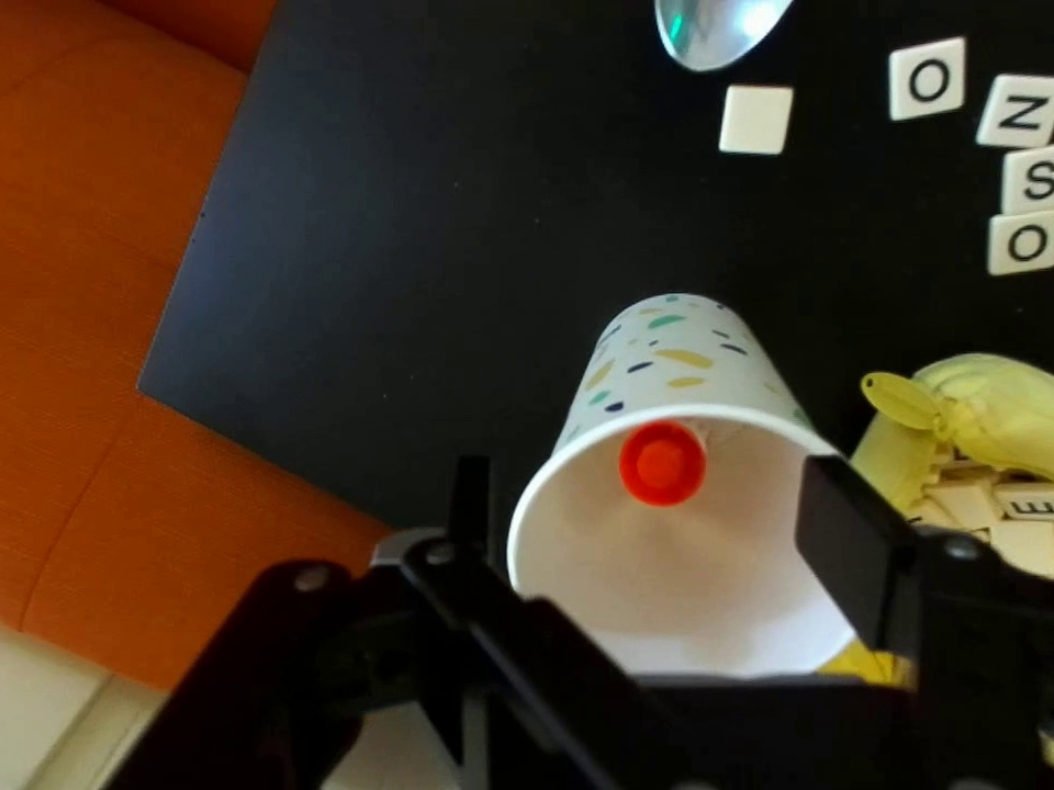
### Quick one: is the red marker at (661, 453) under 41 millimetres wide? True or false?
True

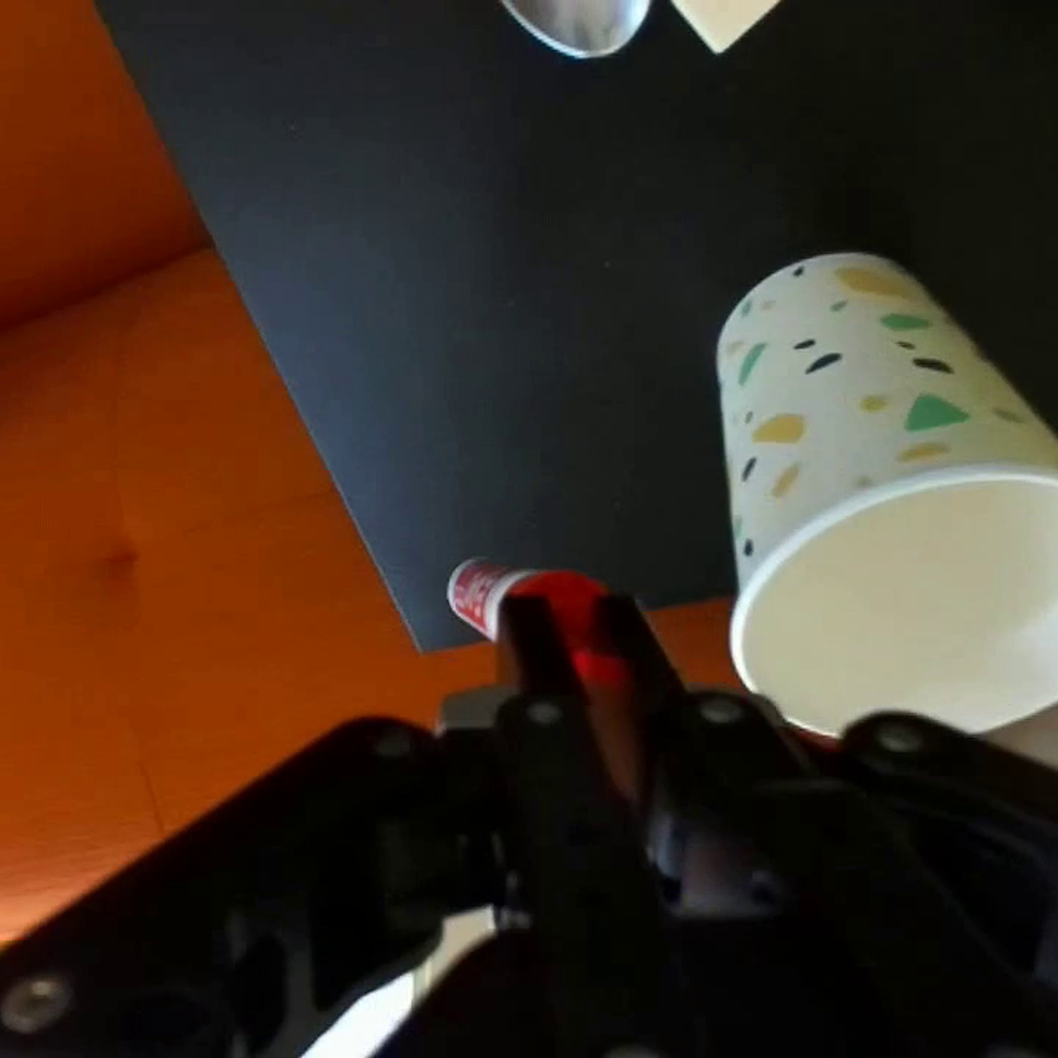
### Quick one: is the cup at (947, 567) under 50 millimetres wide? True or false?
False

